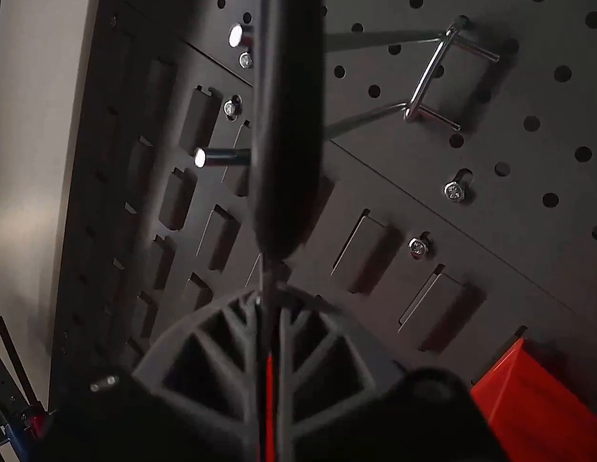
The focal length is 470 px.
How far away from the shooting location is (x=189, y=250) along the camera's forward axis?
1.243ft

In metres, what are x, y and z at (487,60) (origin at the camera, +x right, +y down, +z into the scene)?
(0.088, -0.076, 0.204)

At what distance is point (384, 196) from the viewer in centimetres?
25.8

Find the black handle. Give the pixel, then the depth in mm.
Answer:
[288, 93], 78 mm

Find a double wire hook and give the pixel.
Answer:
(430,78)

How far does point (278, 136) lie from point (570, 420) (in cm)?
20.3

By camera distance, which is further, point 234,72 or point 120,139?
point 120,139

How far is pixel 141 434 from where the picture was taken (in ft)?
0.237

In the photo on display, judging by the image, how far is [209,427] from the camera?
7.5cm

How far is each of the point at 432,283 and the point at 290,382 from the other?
185 millimetres

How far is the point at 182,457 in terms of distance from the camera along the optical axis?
0.226 ft

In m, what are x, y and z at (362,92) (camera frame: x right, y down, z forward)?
(0.036, -0.074, 0.247)

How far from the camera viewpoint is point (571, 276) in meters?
0.213

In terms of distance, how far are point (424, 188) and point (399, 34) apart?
8.0 centimetres

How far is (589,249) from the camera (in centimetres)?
20.5

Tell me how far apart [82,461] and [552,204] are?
0.209m

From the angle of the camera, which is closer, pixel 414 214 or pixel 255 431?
pixel 255 431

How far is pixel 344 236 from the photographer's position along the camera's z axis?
0.282 meters

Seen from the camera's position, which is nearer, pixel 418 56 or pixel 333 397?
pixel 333 397
